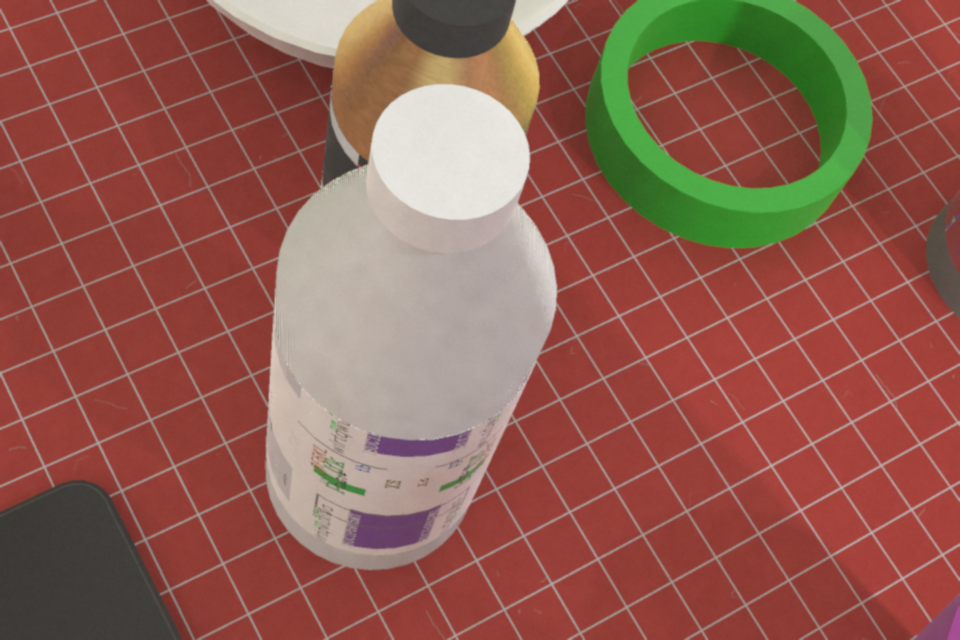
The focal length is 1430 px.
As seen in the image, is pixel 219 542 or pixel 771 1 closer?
pixel 219 542

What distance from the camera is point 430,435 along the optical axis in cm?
31.7

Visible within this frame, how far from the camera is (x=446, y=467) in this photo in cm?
34.1

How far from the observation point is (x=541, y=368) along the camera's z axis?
0.45 metres

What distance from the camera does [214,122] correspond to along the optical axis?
1.537 ft

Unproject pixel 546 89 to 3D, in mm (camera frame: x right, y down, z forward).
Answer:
(23, -80, 495)

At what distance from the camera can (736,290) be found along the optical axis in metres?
0.47

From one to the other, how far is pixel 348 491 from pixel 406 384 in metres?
0.07

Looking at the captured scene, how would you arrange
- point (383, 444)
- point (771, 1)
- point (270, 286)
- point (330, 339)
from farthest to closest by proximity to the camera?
point (771, 1), point (270, 286), point (383, 444), point (330, 339)

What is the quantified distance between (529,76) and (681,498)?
14.1cm

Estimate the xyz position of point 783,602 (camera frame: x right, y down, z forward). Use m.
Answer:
(0.091, 0.084, 0.427)

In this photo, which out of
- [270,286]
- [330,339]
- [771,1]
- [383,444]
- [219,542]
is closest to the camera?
[330,339]

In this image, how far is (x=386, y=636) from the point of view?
0.40 metres

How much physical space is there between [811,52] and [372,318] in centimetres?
26.4

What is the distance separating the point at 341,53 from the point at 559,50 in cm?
14.5

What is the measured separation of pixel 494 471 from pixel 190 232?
0.400 ft

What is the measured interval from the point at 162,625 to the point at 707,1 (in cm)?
27.5

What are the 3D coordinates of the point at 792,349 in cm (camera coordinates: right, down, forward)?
(10.2, 1.0, 46.5)

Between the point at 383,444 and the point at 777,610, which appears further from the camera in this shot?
the point at 777,610

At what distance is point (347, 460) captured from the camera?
0.34 meters

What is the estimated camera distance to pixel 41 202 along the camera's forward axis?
17.57 inches

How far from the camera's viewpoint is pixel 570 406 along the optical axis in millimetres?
444

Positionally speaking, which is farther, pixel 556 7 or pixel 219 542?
pixel 556 7
